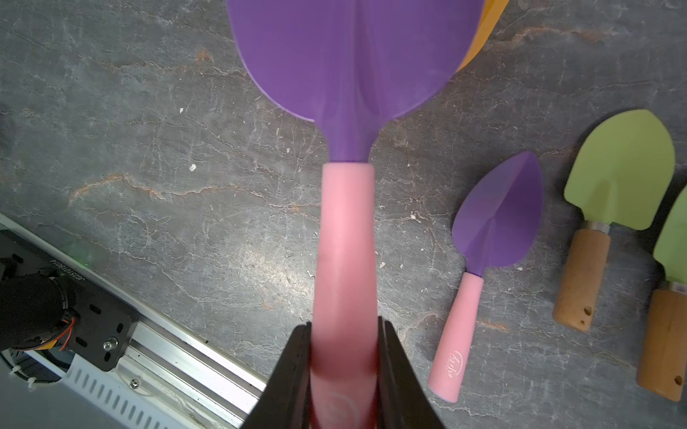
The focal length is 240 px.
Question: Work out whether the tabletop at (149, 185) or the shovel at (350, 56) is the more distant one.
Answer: The tabletop.

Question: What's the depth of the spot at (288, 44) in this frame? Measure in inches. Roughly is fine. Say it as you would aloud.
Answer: Three inches.

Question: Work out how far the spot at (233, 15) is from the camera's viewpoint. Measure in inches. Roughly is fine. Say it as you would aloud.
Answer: Three inches.

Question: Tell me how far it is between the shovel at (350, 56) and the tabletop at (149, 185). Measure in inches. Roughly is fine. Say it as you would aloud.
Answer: Eleven inches.

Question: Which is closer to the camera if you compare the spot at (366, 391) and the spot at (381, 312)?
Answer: The spot at (366, 391).

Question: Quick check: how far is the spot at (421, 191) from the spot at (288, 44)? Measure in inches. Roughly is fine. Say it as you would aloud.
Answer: Eight inches.

